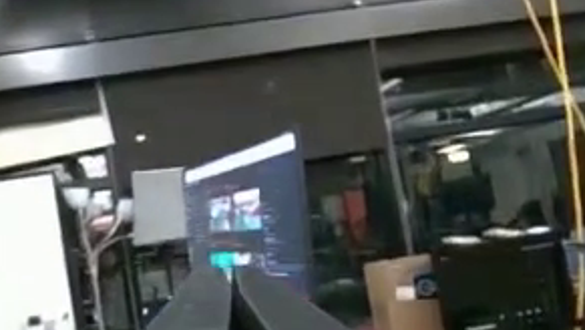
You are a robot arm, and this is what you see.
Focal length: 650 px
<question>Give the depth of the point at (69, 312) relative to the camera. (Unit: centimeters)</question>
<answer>317.7 cm</answer>
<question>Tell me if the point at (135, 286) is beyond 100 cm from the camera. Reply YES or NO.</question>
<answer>YES</answer>
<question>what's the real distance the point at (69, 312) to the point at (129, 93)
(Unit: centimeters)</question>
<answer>129.8 cm</answer>
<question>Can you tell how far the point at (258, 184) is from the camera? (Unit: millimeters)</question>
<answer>1200 mm</answer>
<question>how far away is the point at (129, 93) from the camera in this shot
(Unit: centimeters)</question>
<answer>370.4 cm</answer>
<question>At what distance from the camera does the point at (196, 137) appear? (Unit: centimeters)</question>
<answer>375.9 cm</answer>
